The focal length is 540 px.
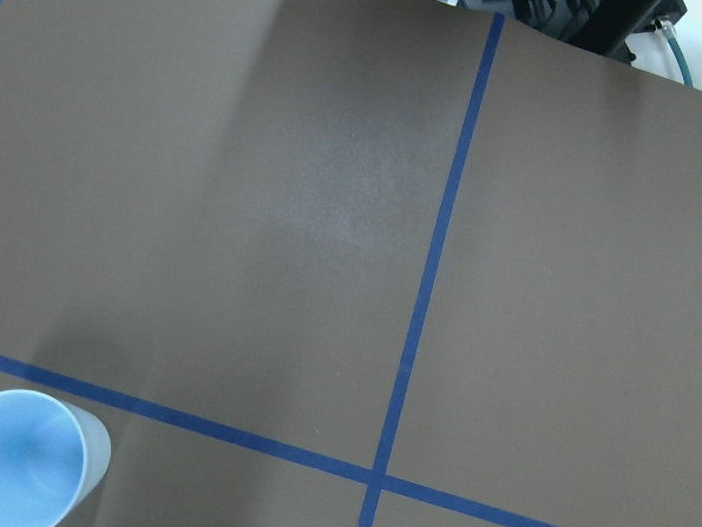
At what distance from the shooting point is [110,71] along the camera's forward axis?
42.9 cm

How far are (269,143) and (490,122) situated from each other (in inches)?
7.35

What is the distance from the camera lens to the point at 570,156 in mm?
464

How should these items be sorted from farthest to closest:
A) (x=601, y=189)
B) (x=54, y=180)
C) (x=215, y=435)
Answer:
(x=601, y=189), (x=54, y=180), (x=215, y=435)

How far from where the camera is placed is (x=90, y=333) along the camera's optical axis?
37.9cm

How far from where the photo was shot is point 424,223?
432mm

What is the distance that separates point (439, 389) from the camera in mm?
402

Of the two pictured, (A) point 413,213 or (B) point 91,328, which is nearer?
(B) point 91,328

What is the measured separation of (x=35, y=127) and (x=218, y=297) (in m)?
0.193

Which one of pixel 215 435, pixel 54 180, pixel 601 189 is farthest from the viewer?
pixel 601 189

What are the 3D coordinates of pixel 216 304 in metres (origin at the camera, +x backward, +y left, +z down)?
(-0.395, 0.098, 0.030)

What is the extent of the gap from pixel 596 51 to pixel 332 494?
1.476ft

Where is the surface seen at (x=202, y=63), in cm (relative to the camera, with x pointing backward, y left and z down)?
(-44.1, 12.1, -16.4)

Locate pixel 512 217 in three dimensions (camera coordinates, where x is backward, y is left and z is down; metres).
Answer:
(-0.443, -0.131, -0.037)

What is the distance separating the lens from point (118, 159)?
412 mm

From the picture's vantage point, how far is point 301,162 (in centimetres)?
43.1

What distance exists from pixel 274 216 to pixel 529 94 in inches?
9.71

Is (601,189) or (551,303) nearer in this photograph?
(551,303)

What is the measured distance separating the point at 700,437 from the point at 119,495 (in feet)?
1.392

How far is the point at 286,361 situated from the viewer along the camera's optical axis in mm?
392

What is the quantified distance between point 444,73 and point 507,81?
0.057m

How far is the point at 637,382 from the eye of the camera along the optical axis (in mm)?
423

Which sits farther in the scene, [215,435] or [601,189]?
[601,189]
